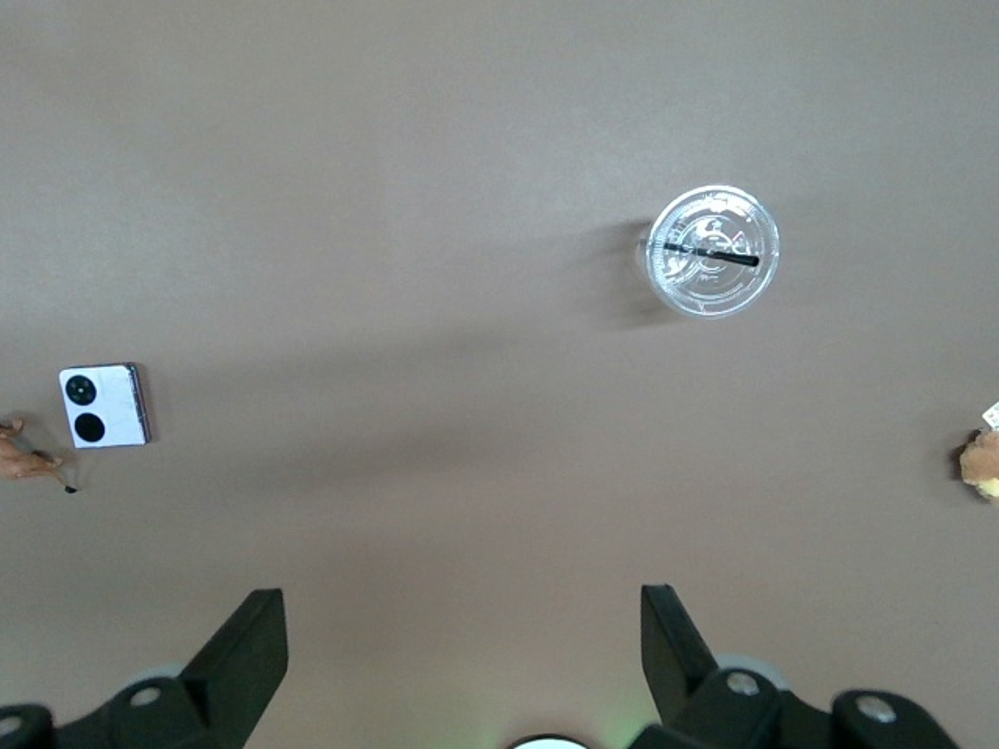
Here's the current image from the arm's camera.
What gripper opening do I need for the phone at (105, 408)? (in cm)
Edge to edge, the phone at (105, 408) spans 8.1 cm.
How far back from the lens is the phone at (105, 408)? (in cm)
In camera coordinates, the phone at (105, 408) has a depth of 61.3 cm.
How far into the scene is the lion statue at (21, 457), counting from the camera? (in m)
The camera sees the lion statue at (21, 457) at a depth of 0.606 m.
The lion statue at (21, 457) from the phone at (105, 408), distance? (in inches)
The 3D distance between the lion statue at (21, 457) and the phone at (105, 408) comes to 3.8 in.
